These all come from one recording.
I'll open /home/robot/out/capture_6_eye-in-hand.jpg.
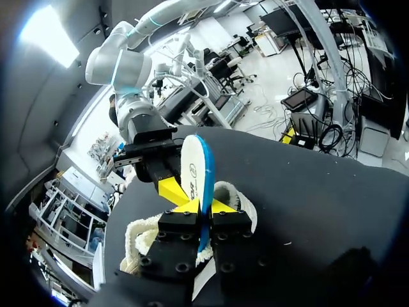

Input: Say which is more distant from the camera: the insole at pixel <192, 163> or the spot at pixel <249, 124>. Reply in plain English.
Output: Probably the spot at pixel <249, 124>.
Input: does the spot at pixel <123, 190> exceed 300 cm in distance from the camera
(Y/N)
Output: N.
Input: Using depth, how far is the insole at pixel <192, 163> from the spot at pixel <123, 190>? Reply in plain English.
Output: It's about 142 cm.
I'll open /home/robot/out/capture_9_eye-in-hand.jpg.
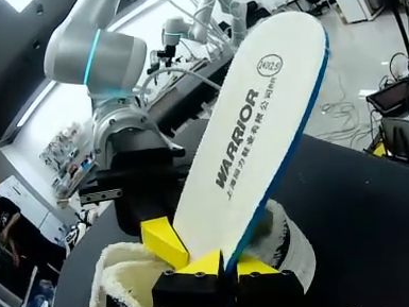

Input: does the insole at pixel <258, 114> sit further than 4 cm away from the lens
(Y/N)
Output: Y.
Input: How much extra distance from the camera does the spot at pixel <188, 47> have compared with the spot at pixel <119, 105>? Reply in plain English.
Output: Something like 319 cm.
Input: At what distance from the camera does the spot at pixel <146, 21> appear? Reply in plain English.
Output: It's about 407 cm away.
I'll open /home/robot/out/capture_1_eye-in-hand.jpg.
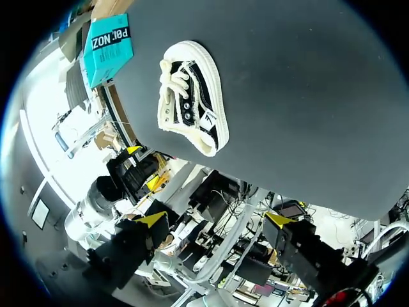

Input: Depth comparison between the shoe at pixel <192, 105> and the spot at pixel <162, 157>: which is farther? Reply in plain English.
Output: The spot at pixel <162, 157> lies farther out.
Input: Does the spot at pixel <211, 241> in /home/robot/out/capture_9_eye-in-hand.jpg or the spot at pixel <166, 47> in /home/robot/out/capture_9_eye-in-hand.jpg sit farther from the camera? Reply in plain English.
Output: It's the spot at pixel <166, 47> in /home/robot/out/capture_9_eye-in-hand.jpg.
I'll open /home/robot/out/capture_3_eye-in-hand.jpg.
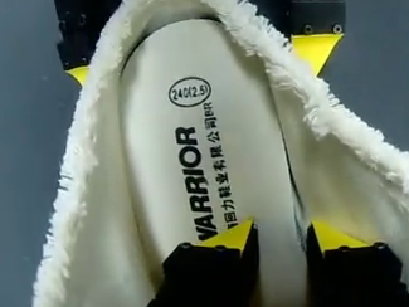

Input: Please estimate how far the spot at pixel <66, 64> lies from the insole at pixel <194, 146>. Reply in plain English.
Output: The distance is about 7 cm.
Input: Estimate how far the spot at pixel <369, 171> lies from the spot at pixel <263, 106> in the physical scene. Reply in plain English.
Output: The distance is about 5 cm.
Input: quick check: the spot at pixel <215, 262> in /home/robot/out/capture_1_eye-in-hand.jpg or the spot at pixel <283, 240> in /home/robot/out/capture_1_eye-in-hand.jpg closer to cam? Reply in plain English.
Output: The closer one is the spot at pixel <283, 240> in /home/robot/out/capture_1_eye-in-hand.jpg.
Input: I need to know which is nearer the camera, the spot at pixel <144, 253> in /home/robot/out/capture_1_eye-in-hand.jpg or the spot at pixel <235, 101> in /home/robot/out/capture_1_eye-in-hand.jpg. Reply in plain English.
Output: The spot at pixel <144, 253> in /home/robot/out/capture_1_eye-in-hand.jpg is nearer the lens.
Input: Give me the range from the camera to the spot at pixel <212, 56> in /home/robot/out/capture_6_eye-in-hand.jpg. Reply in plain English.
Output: Estimated at 245 cm.
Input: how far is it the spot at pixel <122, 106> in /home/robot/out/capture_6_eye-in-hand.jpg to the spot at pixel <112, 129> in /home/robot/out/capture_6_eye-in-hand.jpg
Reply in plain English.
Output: Best guess: 454 cm.
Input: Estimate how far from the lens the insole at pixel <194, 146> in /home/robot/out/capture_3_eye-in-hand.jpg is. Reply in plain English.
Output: Around 11 cm.
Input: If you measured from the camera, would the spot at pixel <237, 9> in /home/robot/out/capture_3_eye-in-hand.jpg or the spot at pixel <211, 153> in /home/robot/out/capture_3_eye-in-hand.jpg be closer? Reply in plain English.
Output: The spot at pixel <237, 9> in /home/robot/out/capture_3_eye-in-hand.jpg is nearer the lens.
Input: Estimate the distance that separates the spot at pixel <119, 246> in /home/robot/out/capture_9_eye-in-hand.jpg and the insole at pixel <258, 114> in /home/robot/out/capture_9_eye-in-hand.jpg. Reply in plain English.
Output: Around 13 cm.
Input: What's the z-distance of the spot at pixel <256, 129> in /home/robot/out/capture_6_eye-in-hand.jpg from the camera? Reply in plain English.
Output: The camera is 141 cm from the spot at pixel <256, 129> in /home/robot/out/capture_6_eye-in-hand.jpg.
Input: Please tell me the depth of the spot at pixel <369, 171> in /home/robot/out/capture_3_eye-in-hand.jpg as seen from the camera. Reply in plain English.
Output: It's roughly 6 cm from the lens.
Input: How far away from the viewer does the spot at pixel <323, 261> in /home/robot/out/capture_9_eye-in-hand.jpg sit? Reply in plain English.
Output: Its depth is about 13 cm.
